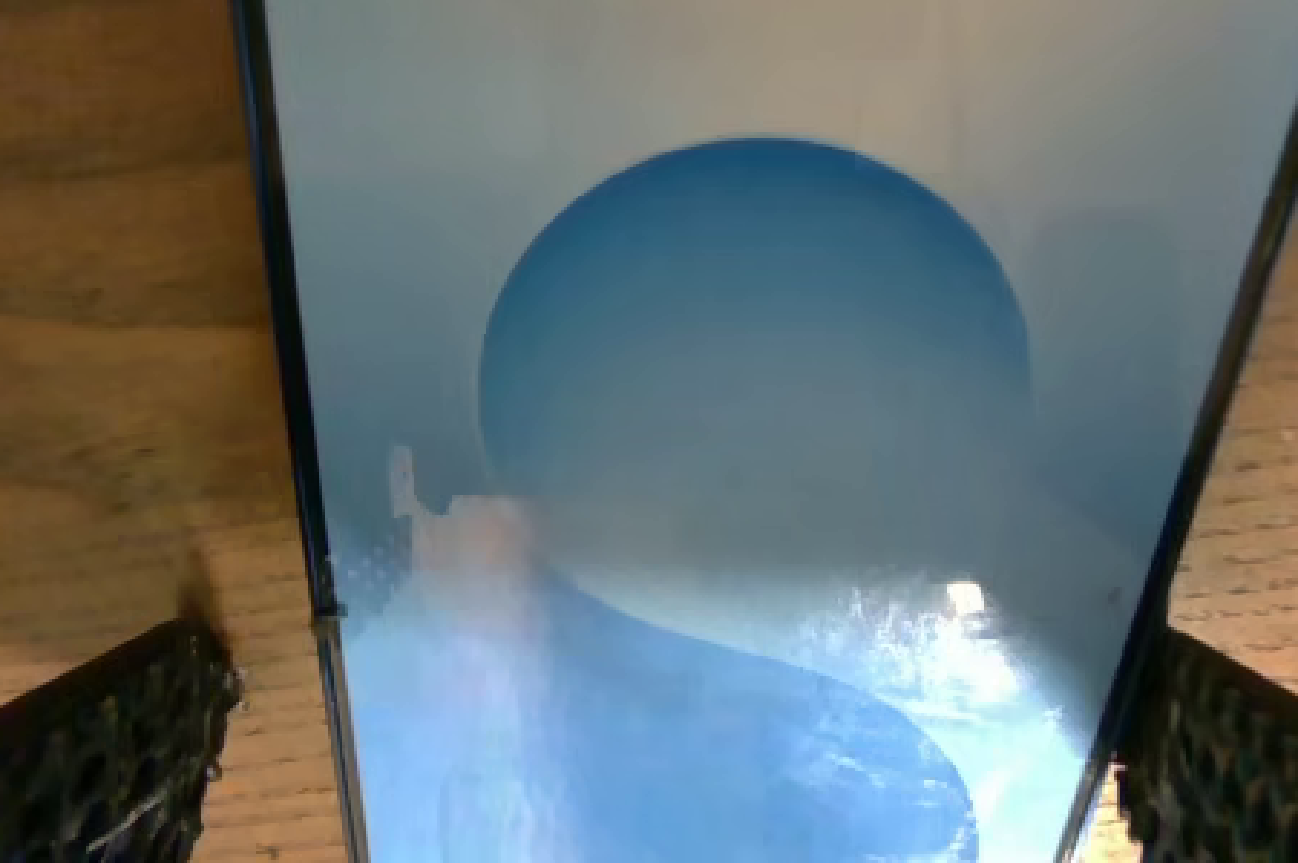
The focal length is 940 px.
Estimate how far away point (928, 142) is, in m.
0.071
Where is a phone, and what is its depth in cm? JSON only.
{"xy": [781, 128], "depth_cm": 7.0}
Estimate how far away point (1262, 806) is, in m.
0.073
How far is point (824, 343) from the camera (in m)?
0.077
